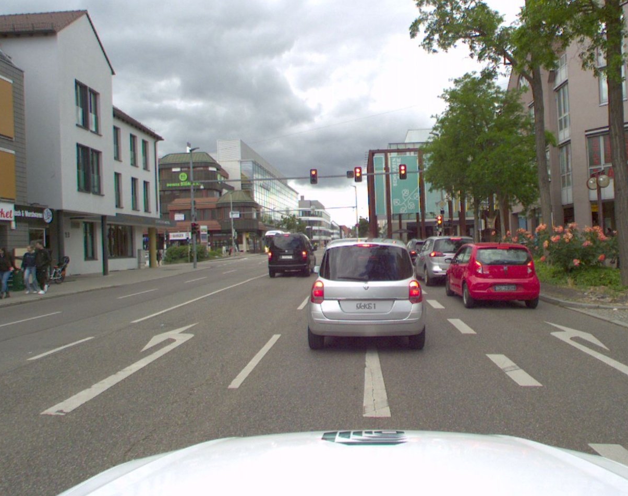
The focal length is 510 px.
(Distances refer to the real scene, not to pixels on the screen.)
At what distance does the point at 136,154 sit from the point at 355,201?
105ft

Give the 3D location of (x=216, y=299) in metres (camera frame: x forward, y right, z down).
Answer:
(13.67, -2.50, 1.34)

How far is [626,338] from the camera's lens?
7.38 metres

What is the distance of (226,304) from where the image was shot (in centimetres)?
1249

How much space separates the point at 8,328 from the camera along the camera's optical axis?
1049cm

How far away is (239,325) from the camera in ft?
30.8

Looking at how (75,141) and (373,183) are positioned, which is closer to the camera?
(75,141)

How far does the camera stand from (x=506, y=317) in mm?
9500

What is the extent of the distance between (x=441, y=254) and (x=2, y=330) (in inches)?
456

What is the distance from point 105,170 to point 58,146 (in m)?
4.28

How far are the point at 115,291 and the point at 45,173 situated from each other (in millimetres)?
8592

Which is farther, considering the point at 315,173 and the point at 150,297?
the point at 315,173

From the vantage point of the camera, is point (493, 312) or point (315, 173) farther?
point (315, 173)

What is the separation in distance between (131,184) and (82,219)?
28.3 feet

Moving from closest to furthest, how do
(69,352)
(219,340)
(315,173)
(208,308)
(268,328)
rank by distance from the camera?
(69,352) → (219,340) → (268,328) → (208,308) → (315,173)

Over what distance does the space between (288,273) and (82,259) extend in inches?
618

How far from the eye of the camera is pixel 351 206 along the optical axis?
214 ft

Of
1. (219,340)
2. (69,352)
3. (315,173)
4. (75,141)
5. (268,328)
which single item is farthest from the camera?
(315,173)

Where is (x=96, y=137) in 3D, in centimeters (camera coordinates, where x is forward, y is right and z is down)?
(2793, -1143, -581)

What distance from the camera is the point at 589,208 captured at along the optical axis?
27.8 m

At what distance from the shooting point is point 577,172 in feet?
92.6

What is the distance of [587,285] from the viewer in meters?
13.3

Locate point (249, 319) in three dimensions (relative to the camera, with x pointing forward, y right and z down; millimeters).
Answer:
(10021, -1209, 1368)
